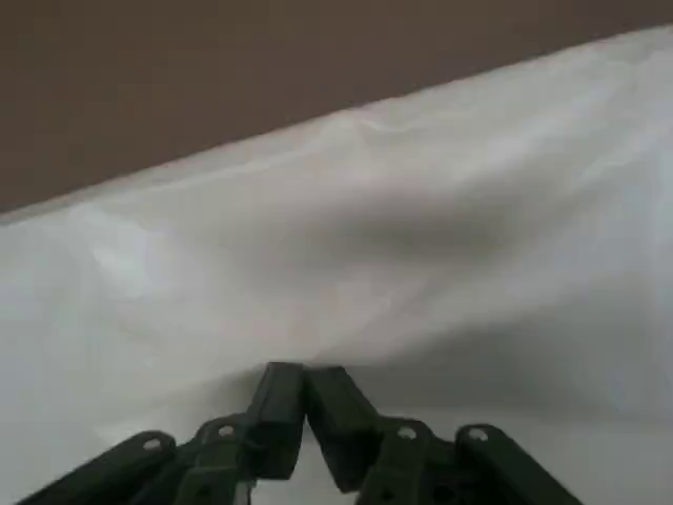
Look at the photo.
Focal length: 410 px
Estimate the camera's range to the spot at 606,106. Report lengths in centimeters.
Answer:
I'd estimate 13 cm.
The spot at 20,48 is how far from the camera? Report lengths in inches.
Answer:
Estimated at 7 in.
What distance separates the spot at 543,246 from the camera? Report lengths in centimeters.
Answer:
Roughly 14 cm.
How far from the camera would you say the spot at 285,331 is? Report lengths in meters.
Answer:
Estimated at 0.16 m.
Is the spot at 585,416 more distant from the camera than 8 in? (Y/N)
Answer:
N
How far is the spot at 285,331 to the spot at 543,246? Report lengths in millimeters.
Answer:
Looks like 101 mm.
